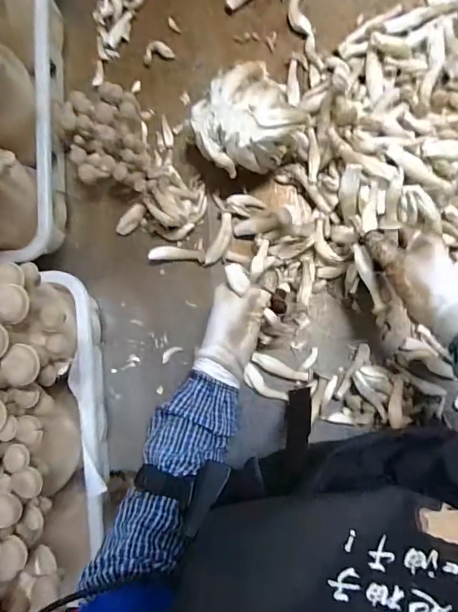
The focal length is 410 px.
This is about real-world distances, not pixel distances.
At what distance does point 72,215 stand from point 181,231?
192mm

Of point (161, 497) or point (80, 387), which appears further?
point (80, 387)

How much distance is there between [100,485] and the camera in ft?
1.762

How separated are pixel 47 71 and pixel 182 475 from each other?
56.1cm

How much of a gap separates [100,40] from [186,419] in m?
0.582

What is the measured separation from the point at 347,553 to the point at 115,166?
20.46 inches

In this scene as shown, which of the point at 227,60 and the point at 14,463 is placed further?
the point at 227,60

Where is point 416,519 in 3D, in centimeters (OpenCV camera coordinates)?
(12.2, 13.9, 27.0)

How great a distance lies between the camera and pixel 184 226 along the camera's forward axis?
0.593 meters

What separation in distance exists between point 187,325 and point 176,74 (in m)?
0.376

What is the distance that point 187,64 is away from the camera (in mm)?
620

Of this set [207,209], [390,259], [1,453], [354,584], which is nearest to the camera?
[354,584]

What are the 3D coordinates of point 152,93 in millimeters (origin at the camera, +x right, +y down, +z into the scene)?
(-117, -323, 630)

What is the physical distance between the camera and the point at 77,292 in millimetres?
554

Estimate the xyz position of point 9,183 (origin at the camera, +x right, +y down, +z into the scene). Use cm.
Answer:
(-27.9, -15.6, 52.7)

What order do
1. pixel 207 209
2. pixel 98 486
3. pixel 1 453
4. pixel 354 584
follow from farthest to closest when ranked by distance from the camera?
pixel 207 209, pixel 98 486, pixel 1 453, pixel 354 584

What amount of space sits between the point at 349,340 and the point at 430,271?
0.633ft

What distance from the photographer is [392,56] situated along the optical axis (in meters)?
0.541

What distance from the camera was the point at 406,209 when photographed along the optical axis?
515 mm

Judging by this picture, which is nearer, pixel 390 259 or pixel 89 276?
pixel 390 259

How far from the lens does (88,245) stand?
0.651m

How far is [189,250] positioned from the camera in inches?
23.38

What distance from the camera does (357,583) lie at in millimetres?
245
